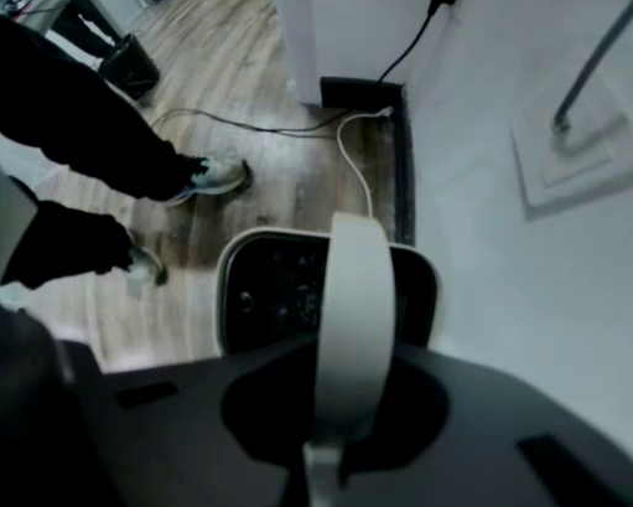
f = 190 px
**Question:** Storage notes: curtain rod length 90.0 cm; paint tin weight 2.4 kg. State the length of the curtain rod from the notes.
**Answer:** The curtain rod is 90.0 cm long.

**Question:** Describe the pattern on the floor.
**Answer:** wood grain planks

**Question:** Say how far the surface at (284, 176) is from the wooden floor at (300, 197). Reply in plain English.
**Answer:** Close to 6.9 cm.

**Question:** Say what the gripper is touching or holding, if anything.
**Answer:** a pale, curved handle-like strip

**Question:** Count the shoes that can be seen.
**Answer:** 2

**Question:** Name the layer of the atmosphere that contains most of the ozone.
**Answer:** Most of the ozone is found in the stratosphere.

